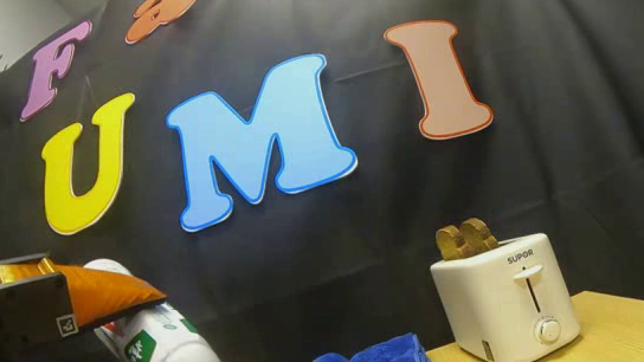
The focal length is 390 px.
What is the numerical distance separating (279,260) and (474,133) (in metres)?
0.494

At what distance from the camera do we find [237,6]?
1.042m

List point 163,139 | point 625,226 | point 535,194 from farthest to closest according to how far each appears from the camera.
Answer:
point 163,139 > point 535,194 > point 625,226

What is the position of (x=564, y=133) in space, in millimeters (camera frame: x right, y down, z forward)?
(489, -129, 670)

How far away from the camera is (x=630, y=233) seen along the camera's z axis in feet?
1.661

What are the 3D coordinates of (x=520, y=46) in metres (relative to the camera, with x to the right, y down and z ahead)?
(0.454, -0.398, 0.800)

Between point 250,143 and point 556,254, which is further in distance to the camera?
point 250,143

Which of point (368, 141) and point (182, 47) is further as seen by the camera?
point (182, 47)

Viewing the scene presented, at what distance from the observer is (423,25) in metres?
0.882

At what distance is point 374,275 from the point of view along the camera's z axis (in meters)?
0.676

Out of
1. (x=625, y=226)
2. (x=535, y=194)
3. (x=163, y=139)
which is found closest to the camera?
(x=625, y=226)

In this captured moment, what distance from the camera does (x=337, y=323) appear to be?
2.159 feet

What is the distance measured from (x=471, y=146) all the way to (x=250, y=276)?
53.7cm

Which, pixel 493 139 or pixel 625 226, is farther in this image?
pixel 493 139

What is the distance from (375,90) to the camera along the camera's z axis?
81.3 cm

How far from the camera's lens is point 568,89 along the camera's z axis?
66.7 cm

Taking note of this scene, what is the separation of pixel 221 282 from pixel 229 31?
29.32 inches

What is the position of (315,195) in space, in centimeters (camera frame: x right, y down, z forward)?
(-1.3, 3.2, 74.2)

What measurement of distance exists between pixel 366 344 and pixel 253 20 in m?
0.968

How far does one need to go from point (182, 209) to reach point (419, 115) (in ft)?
1.805

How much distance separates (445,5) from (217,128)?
2.276 feet

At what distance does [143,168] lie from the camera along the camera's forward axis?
2.766 ft

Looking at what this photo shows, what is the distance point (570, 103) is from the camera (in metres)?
0.662
